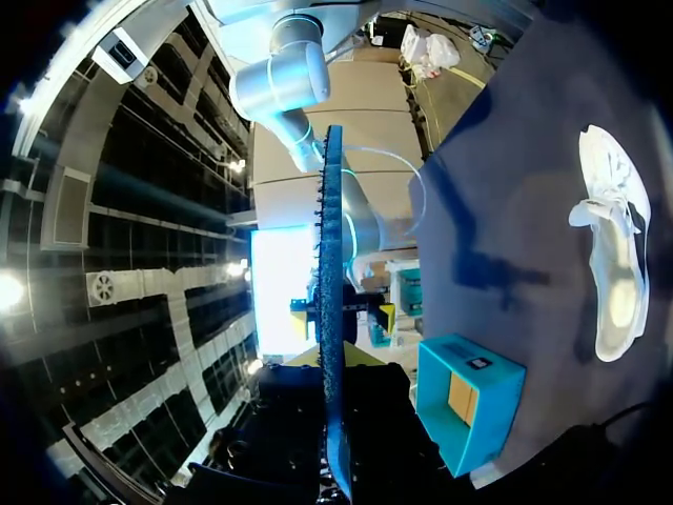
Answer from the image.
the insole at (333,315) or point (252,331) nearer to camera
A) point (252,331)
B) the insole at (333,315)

B

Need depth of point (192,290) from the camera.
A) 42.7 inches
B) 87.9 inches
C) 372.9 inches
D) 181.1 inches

D

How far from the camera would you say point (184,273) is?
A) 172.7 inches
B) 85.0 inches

A

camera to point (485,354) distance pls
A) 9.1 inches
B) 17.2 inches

B

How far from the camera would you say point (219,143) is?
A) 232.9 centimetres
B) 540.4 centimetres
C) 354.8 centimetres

B

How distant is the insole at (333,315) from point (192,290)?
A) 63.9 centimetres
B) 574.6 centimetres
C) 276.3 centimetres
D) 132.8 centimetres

B

